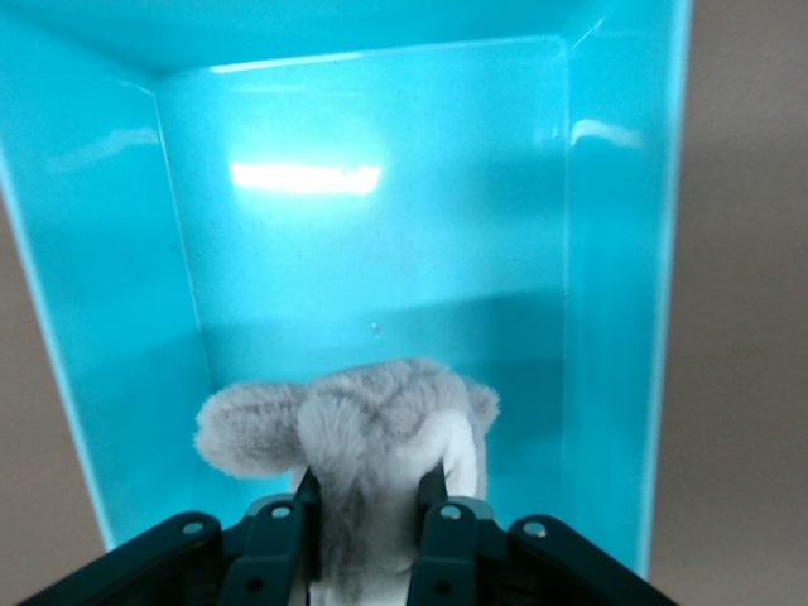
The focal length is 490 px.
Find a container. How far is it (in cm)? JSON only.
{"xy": [282, 190], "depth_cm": 26.7}
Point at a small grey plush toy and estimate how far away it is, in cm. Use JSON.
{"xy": [371, 428], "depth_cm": 13.7}
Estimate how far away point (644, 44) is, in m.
0.176
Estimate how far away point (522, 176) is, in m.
0.260
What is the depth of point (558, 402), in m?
0.294
